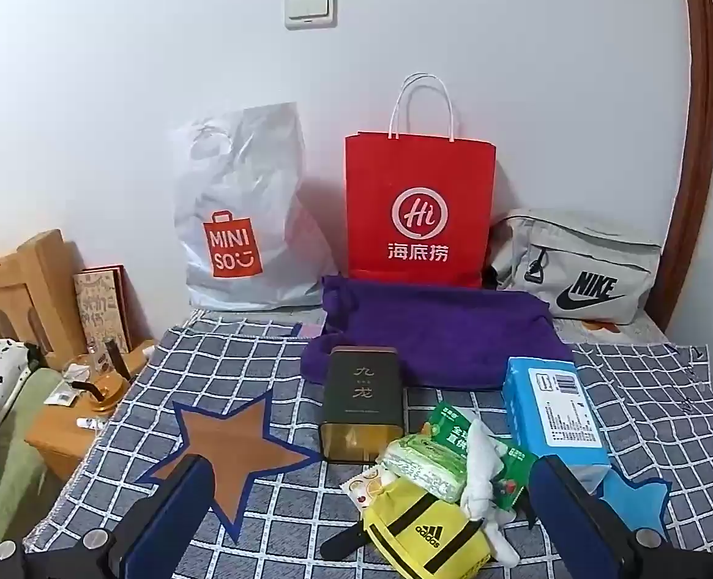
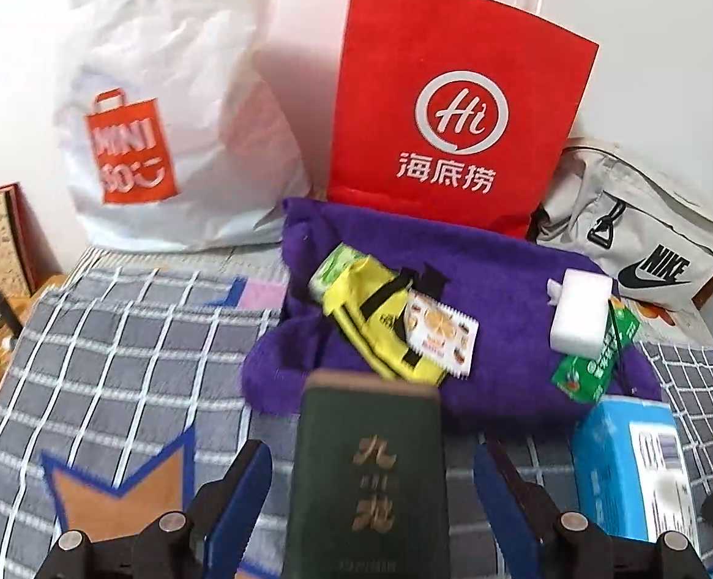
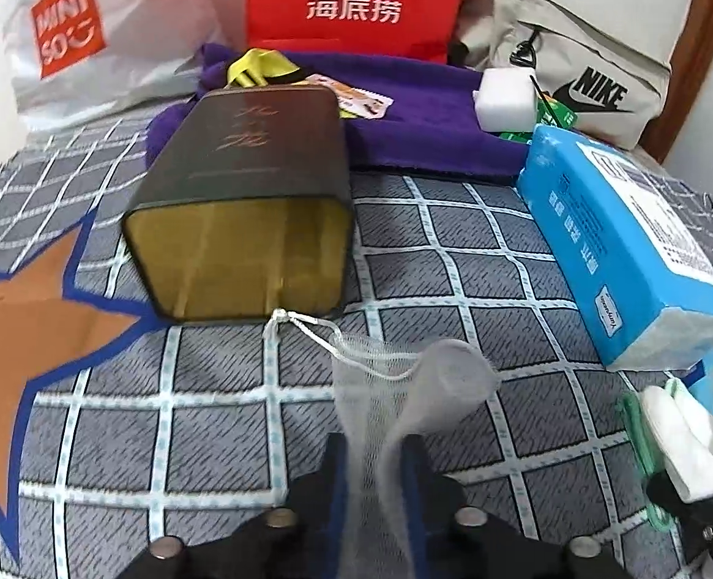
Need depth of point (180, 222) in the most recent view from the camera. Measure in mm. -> 111 mm
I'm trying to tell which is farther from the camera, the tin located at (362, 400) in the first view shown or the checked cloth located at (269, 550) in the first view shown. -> The tin
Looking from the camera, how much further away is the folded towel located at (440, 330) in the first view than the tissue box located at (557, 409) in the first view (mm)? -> 225 mm
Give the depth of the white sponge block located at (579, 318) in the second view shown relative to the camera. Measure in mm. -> 290 mm
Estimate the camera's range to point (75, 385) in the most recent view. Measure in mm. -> 121 mm
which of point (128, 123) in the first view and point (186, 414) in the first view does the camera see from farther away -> Point (128, 123) in the first view
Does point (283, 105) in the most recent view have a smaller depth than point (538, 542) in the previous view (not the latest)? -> Nope
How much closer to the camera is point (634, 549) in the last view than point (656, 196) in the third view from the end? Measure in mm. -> 516 mm
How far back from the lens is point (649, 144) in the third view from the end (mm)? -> 567 mm
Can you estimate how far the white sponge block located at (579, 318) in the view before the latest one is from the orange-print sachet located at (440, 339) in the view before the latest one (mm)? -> 139 mm
